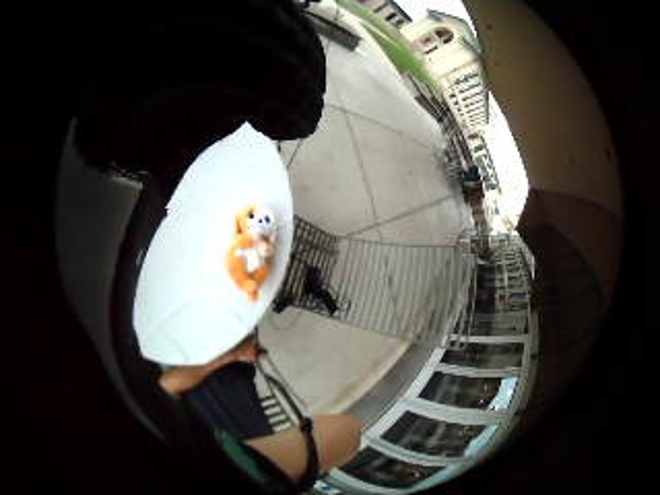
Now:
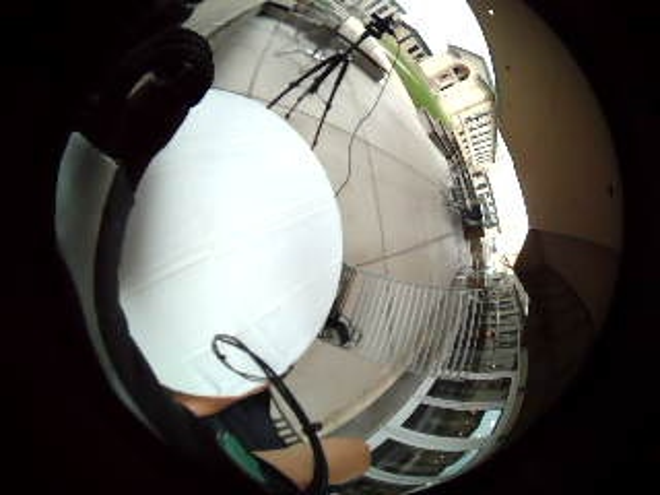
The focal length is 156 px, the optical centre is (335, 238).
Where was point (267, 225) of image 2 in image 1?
[215, 194]
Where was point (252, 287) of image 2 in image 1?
[206, 252]
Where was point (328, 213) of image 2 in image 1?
[278, 173]
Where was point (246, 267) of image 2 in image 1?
[199, 234]
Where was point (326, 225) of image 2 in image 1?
[276, 185]
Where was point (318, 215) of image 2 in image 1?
[266, 176]
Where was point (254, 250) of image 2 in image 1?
[205, 218]
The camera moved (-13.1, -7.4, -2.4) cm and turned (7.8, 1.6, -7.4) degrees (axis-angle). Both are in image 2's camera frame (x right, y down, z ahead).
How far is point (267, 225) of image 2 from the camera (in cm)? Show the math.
Match in image 1: (215, 194)
Lens distortion: too large to triangulate
Estimated depth ≈ 34.3 cm
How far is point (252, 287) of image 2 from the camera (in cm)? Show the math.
Match in image 1: (206, 252)
Lens distortion: too large to triangulate
Estimated depth ≈ 30.4 cm
